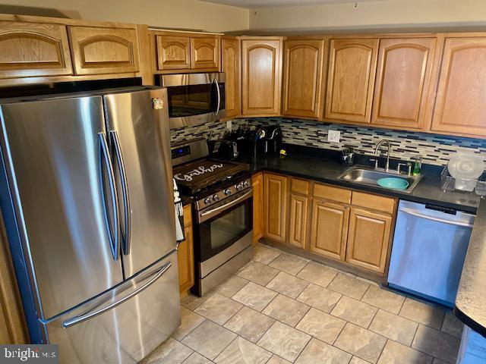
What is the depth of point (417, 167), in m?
3.18
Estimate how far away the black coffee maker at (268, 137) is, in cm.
382.6
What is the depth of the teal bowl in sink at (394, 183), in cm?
317.2
